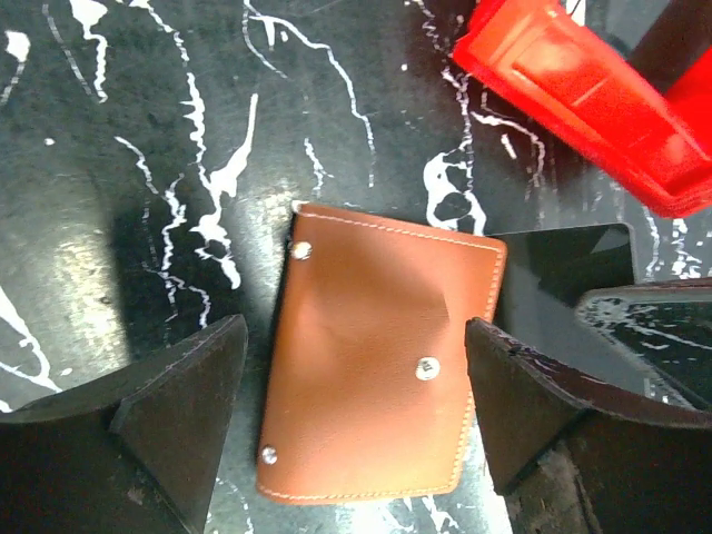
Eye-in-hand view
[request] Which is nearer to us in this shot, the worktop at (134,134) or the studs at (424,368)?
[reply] The worktop.
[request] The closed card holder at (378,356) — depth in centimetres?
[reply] 15.3 centimeters.
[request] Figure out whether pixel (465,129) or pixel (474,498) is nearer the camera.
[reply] Pixel (465,129).
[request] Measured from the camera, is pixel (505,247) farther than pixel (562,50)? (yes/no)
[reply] Yes.
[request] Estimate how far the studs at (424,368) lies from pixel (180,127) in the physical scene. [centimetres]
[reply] 11.7 centimeters.
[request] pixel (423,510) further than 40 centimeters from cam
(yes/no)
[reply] No.
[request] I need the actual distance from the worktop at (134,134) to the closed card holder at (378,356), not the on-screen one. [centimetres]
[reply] 10.7 centimeters.
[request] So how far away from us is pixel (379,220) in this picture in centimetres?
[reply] 14.9 centimeters.
